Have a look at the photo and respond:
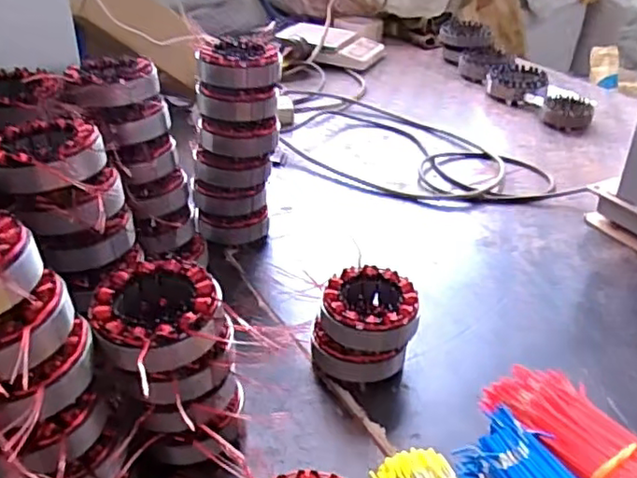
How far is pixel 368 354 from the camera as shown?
55.6 centimetres

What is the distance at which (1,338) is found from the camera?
0.350m

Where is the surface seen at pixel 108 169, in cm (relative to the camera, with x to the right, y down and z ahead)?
(-16.9, -5.6, 51.5)

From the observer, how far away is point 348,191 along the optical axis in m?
0.896

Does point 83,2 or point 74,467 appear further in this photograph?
point 83,2

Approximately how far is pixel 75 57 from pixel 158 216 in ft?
0.600

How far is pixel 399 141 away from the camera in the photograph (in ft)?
3.417

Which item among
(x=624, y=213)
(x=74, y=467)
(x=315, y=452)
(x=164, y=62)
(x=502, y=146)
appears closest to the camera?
(x=74, y=467)

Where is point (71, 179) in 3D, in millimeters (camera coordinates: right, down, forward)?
(-177, -43, 459)

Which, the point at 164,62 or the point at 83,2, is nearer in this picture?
the point at 83,2

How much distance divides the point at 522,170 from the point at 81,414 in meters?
0.726

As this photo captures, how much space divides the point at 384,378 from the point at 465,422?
8.0 cm

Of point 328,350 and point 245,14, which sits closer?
point 328,350

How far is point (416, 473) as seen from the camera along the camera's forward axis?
44.4 cm

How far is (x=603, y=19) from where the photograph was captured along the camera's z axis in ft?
6.921

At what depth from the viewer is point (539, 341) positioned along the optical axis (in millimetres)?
624

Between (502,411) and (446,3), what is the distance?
1.382 meters

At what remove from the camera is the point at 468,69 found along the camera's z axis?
4.378ft

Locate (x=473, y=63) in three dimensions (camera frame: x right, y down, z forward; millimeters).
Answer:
(321, -366, 1329)

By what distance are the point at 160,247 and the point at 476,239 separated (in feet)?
1.282

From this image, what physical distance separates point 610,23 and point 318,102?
141.6cm

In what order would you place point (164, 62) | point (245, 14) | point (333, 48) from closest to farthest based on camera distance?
point (164, 62) < point (333, 48) < point (245, 14)

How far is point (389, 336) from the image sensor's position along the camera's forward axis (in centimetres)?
55.5
